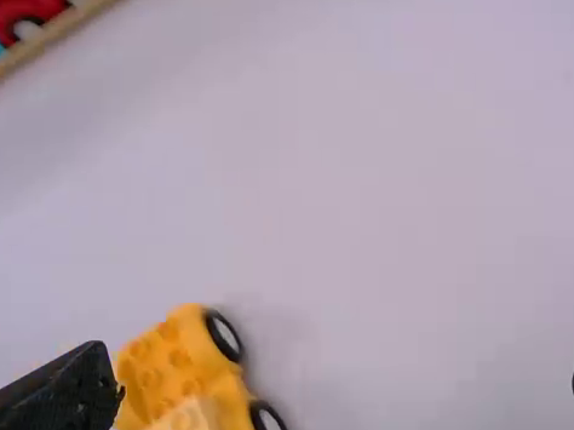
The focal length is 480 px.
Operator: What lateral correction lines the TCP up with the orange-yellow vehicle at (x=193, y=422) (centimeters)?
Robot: left 6
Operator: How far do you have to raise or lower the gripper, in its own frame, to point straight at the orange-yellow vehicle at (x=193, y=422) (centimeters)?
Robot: down 8
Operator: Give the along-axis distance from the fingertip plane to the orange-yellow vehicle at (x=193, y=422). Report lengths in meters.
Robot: 0.05
